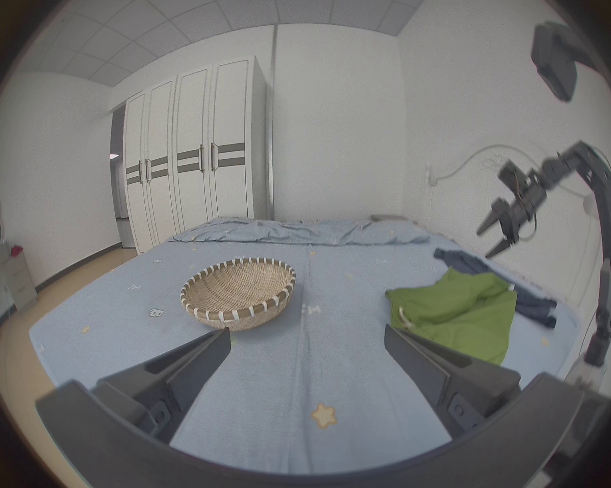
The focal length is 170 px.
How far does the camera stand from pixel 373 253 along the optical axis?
2.560ft

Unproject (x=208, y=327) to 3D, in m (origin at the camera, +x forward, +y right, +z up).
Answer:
(0.332, -0.221, -0.189)

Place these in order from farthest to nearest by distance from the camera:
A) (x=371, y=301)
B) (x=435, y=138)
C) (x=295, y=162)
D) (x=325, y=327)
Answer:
1. (x=295, y=162)
2. (x=435, y=138)
3. (x=371, y=301)
4. (x=325, y=327)

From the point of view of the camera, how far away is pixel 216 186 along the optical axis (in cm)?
133.3

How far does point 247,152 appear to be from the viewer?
125.4 cm

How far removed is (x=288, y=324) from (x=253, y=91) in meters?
1.693

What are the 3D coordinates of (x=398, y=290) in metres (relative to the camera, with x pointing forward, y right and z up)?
(0.440, 0.267, -0.134)

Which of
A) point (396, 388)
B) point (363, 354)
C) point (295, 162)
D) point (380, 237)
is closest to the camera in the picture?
point (396, 388)

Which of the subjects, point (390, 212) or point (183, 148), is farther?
point (390, 212)

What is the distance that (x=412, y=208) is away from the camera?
5.392 feet

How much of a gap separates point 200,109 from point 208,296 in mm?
1626

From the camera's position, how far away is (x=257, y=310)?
0.291 metres

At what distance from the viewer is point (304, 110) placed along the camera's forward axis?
1.579 metres

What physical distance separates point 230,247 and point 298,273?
1.481ft

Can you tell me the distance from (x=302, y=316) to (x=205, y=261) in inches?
20.62

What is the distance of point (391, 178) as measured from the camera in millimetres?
1796

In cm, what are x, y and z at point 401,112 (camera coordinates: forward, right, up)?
(152.9, 112.3, 155.3)

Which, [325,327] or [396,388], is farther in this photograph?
[325,327]

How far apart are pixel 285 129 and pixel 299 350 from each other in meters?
1.999

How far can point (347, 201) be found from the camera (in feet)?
6.191

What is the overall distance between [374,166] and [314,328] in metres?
1.931

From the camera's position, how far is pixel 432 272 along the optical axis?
1.902 ft

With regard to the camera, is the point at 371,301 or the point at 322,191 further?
the point at 322,191
